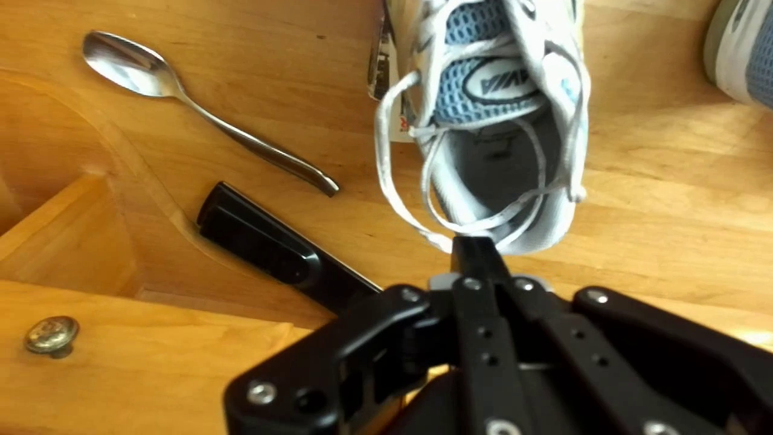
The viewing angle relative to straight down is 36°.
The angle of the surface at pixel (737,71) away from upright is 18°.
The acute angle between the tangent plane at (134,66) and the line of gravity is 75°.
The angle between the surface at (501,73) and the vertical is 43°.
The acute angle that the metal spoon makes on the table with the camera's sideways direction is 35°.
